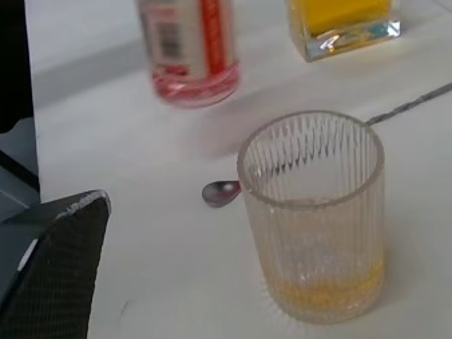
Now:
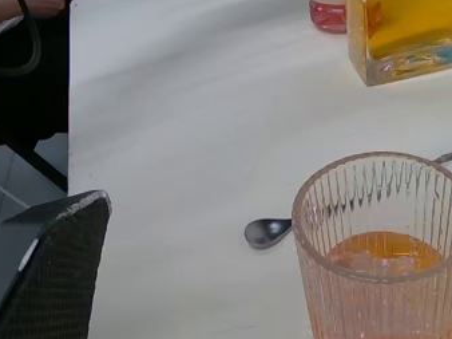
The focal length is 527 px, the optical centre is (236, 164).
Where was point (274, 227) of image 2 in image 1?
[228, 187]
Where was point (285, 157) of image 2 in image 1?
[235, 128]
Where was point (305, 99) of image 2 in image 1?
[252, 76]
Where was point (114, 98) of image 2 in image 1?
[74, 84]
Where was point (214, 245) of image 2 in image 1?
[175, 207]
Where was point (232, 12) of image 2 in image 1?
out of view
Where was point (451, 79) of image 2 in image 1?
[380, 52]
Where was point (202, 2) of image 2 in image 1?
out of view
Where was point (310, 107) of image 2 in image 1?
[256, 83]
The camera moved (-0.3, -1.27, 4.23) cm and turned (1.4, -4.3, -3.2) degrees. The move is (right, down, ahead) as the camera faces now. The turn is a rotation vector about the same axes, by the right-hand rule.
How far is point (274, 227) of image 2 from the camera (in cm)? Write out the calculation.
Same point in image 1: (228, 187)
Lens distortion: small
Corrected for the turn = (228, 187) rotated by (-1.4, 4.3, 3.2) degrees = (266, 201)
Disparity in y = 201 − 227 = -26 px
Pixels from centre = 201 − 164 = 37 px
Depth = (focal length × move down − pixels from centre × move ahead) ÷ disparity = (527 × (-1.27) − 37 × 4.23) ÷ (-26) = (-669.29 − 156.51) ÷ (-26) = -825.8 ÷ (-26) = 31.8 cm
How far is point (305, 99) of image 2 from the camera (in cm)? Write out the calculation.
Same point in image 1: (252, 76)
Lens distortion: small
Corrected for the turn = (252, 76) rotated by (-1.4, 4.3, 3.2) degrees = (296, 91)
Disparity in x = 296 − 305 = -9 px, too small to triangulate
Depth ≈ 41.8 cm
